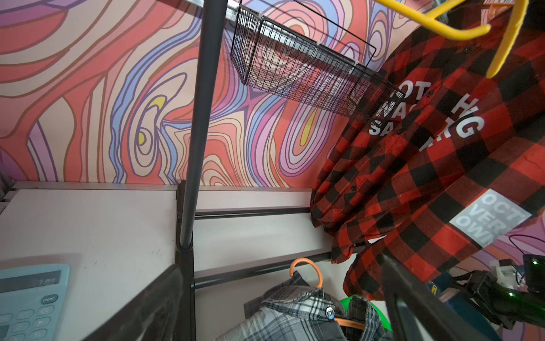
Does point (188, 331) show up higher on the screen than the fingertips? no
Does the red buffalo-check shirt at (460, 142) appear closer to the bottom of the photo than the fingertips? no
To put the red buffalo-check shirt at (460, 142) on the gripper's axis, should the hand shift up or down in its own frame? down
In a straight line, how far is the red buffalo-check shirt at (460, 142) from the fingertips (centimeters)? 41.1 cm
